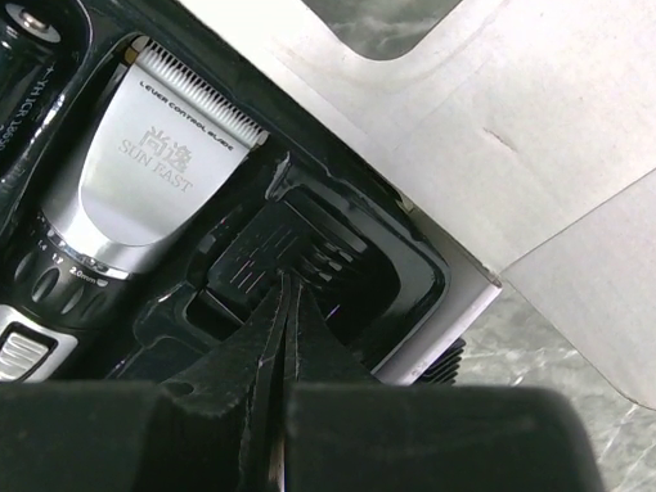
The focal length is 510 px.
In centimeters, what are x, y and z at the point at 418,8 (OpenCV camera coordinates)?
(3.1, -8.2, 17.2)

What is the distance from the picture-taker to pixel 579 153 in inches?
5.12

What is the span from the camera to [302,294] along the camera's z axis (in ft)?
0.432

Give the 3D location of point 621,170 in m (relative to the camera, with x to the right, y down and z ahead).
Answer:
(0.077, -0.020, 0.134)

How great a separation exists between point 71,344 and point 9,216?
1.68 inches

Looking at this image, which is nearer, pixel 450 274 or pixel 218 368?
pixel 218 368

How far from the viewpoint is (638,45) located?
0.114 m

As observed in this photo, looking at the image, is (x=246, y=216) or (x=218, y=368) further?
(x=246, y=216)

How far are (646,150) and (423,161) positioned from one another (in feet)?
0.189

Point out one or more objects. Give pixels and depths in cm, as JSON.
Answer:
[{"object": "black comb guard", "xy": [255, 248], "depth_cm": 14.8}]

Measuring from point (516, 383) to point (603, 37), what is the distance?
202 millimetres

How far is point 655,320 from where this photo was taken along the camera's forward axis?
0.385 feet

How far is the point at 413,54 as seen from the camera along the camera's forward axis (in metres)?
0.111

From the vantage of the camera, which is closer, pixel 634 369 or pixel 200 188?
pixel 634 369

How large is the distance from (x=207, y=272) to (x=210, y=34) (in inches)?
2.62

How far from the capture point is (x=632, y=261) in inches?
5.01

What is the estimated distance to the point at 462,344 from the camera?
24.6 centimetres

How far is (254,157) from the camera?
14.5cm
